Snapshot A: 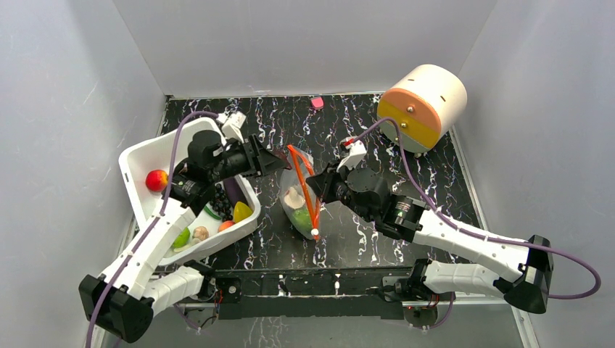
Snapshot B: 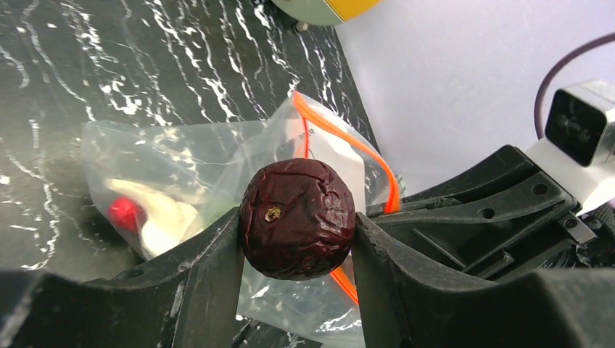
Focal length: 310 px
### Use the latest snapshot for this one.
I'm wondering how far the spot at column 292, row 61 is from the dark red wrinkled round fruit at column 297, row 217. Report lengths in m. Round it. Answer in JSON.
{"value_m": 0.52}

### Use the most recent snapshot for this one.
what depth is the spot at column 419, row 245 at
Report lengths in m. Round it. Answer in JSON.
{"value_m": 0.21}

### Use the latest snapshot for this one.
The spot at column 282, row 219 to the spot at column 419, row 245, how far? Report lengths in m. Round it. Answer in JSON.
{"value_m": 0.13}

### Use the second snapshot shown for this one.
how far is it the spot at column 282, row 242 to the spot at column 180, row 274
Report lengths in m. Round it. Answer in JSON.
{"value_m": 0.05}

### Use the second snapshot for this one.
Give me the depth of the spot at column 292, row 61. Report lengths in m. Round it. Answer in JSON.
{"value_m": 0.58}

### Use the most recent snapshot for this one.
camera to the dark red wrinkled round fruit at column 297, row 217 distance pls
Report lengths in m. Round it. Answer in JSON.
{"value_m": 0.12}

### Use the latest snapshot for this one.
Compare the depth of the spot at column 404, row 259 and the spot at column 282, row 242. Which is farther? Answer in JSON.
{"value": "spot at column 282, row 242"}

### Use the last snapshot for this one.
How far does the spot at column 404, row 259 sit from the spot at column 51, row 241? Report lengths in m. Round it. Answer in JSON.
{"value_m": 0.33}

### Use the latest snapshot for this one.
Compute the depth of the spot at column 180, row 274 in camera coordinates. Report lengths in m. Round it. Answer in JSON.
{"value_m": 0.07}

